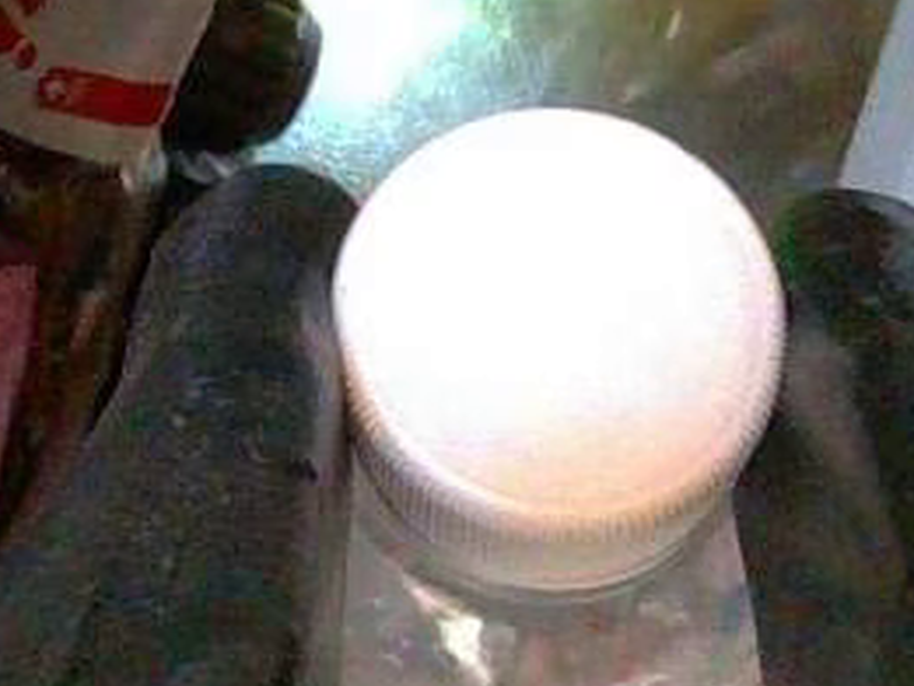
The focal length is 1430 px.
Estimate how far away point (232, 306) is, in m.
0.082
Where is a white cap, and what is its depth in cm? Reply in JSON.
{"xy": [558, 292], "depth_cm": 8.5}
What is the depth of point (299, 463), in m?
0.070
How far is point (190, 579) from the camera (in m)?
0.061
